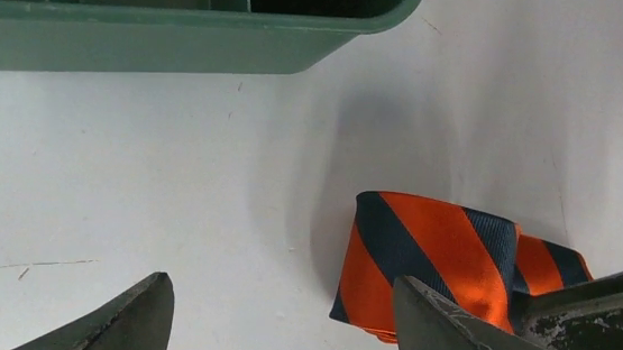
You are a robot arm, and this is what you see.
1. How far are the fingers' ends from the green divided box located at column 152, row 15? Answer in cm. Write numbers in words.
Nine centimetres.
